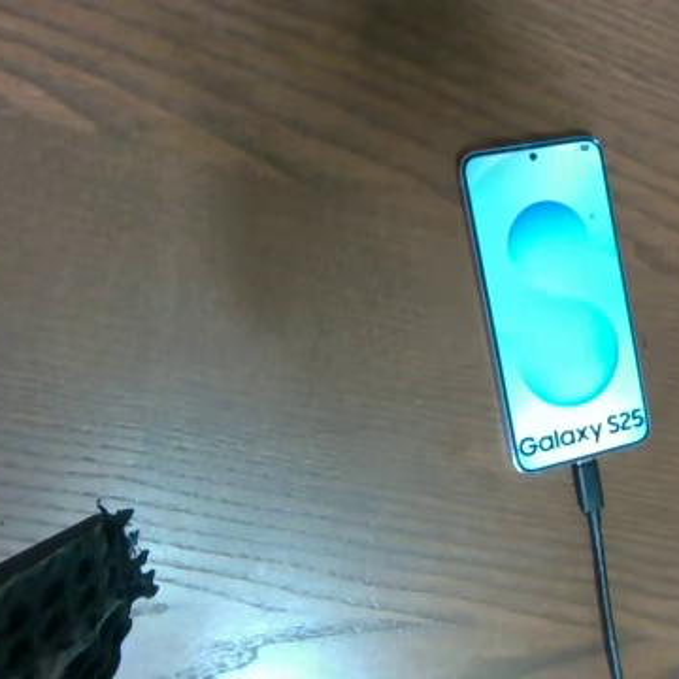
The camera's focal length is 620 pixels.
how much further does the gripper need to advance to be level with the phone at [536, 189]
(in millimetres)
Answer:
205 mm
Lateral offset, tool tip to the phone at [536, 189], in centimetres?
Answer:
4.7 cm to the right
